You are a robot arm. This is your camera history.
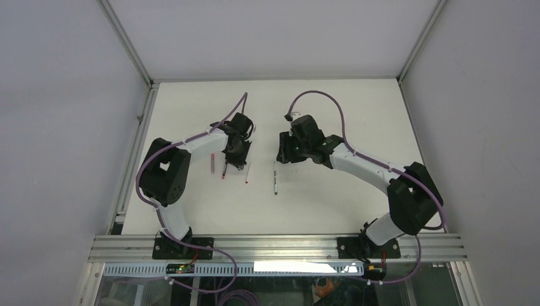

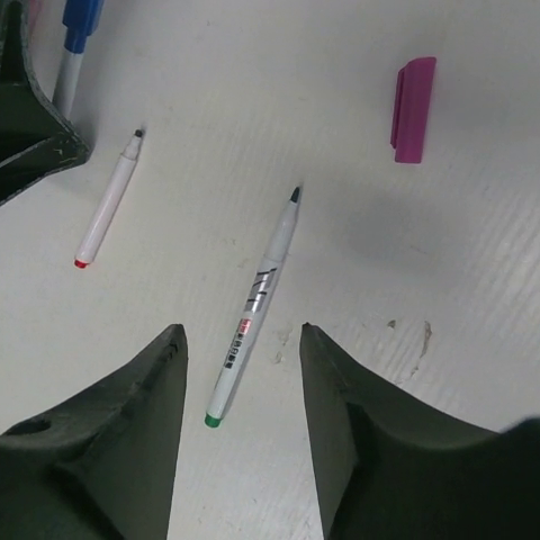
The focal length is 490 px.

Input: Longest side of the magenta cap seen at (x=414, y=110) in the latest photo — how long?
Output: About 4.1 centimetres.
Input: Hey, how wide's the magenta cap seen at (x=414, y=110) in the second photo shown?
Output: About 1.5 centimetres.
